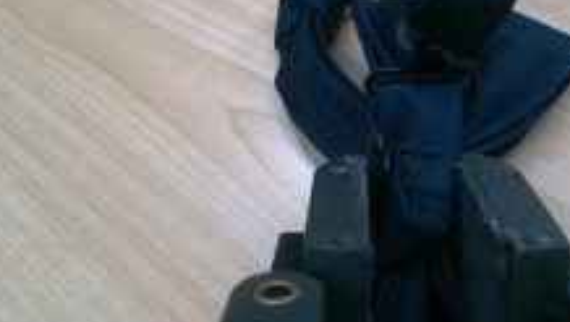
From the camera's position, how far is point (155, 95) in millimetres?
151

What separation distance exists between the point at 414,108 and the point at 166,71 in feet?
0.26

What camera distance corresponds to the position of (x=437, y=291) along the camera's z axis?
0.302 feet

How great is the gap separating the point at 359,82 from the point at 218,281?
0.05m

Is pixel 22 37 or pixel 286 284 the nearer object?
pixel 286 284

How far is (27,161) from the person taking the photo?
0.489ft

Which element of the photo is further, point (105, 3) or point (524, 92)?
point (105, 3)

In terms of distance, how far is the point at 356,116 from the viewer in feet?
0.35

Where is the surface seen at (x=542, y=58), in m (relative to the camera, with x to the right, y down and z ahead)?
(0.052, -0.021, 0.109)

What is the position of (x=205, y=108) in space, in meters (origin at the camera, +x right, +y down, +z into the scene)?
(-0.019, -0.013, 0.145)

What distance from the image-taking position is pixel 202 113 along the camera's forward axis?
0.14 m

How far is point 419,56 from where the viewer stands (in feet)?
0.35

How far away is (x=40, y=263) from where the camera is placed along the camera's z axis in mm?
131

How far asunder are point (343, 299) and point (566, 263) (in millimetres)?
29

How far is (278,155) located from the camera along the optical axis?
0.425 feet

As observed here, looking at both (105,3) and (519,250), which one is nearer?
(519,250)

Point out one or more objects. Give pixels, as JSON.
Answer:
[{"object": "dark navy bow tie", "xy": [430, 19]}]

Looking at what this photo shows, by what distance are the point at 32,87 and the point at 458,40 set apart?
0.12 m
